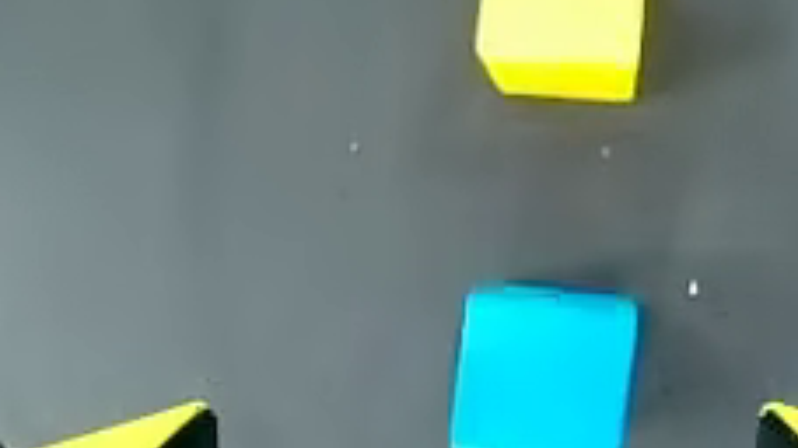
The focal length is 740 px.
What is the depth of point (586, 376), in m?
0.123
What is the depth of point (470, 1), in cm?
16.8
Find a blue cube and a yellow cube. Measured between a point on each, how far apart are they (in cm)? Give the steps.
Blue cube: at (544, 379), depth: about 12.4 cm
Yellow cube: at (568, 8), depth: about 13.2 cm
Gap in the image plane: about 6.6 cm
Depth gap = 13.2 - 12.4 = 0.8 cm
Straight-line distance = sqrt(gap in the image plane^2 + depth gap^2) = sqrt(6.6^2 + 0.8^2) = 6.6 cm
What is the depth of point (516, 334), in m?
0.126
